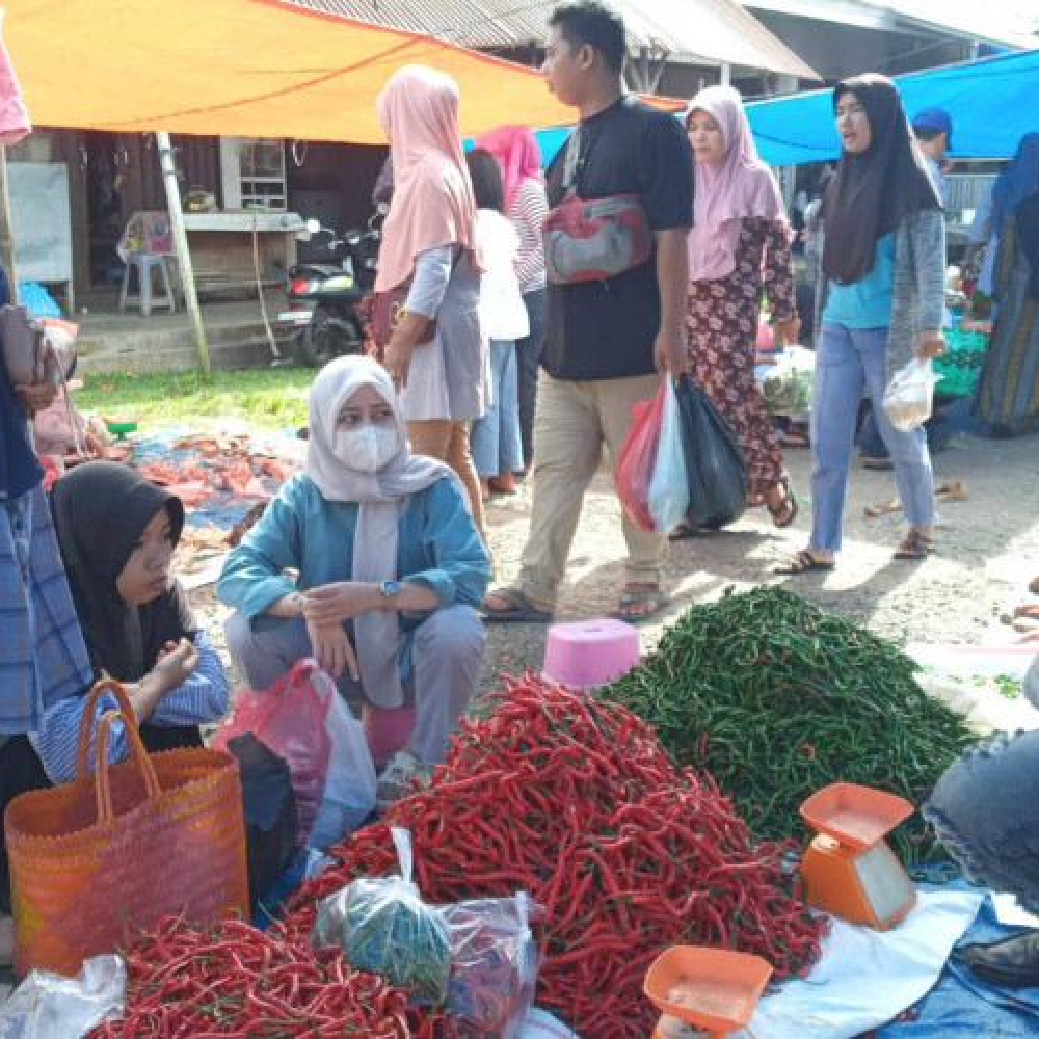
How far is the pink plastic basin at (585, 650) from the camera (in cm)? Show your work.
Opposite edges: (544, 654), (640, 654)
True size ≈ 30.1 cm
Size in the image = 640 − 544 = 96 px
Focal length ≈ 1260 px
Depth = focal length × true size / size in the image = 1260 × 30.1 / 96 = 395.1 cm
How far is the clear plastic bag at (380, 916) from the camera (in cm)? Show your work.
Opposite edges: (407, 828), (408, 993)
True size ≈ 29.2 cm
Size in the image = √((408 − 407)² + (993 − 828)²) = 165 px
Depth = focal length × true size / size in the image = 1260 × 29.2 / 165 = 223.0 cm
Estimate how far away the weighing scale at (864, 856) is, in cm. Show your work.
Opposite edges: (856, 784), (856, 925)
True size ≈ 31.0 cm
Size in the image = 925 − 784 = 141 px
Depth = focal length × true size / size in the image = 1260 × 31.0 / 141 = 277.0 cm
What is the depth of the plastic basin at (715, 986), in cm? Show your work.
Opposite edges: (643, 986), (767, 986)
True size ≈ 21.8 cm
Size in the image = 767 − 643 = 124 px
Depth = focal length × true size / size in the image = 1260 × 21.8 / 124 = 221.5 cm
